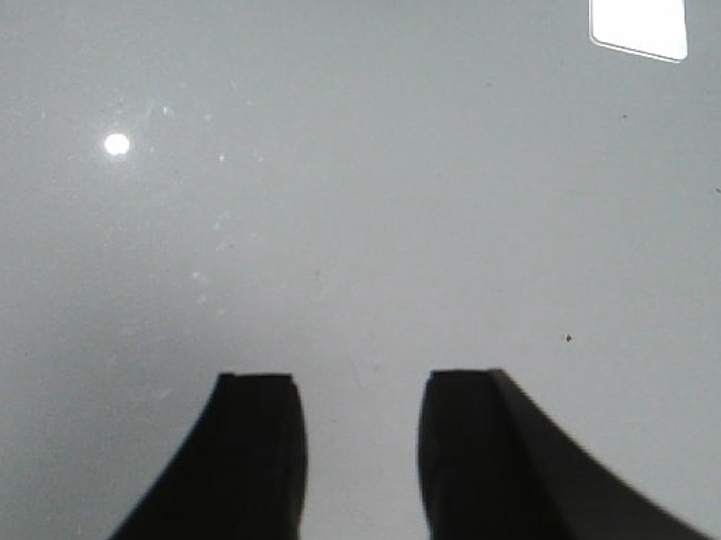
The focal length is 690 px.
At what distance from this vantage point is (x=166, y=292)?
0.373 meters

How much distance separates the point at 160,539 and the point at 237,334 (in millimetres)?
297

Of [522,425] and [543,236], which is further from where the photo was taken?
[543,236]

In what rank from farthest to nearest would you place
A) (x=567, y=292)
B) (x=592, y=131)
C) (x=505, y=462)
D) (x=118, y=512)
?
(x=592, y=131), (x=567, y=292), (x=118, y=512), (x=505, y=462)

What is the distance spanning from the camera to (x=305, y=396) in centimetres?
36.6

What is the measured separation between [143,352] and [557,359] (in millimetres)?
228

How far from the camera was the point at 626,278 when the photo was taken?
427 millimetres

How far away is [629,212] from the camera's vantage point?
447 millimetres

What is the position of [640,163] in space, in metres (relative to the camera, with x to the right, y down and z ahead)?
(0.186, -0.071, 0.464)

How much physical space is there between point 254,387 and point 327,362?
0.870 ft

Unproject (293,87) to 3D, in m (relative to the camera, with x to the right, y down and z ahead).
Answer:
(-0.043, -0.117, 0.439)

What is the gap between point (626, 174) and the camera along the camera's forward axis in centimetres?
45.9

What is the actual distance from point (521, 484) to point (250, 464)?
3.5 centimetres

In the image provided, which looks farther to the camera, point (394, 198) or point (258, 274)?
point (394, 198)

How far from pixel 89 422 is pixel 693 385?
331 millimetres

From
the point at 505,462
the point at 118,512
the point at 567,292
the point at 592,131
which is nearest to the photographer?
the point at 505,462

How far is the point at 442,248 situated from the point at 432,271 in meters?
0.016

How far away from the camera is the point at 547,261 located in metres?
0.423

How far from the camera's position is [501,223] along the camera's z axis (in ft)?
1.401

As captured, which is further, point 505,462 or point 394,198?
point 394,198

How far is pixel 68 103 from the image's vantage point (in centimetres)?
40.6

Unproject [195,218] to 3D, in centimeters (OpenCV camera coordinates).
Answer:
(-9.4, -3.0, 39.3)

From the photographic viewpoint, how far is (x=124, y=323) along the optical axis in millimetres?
363
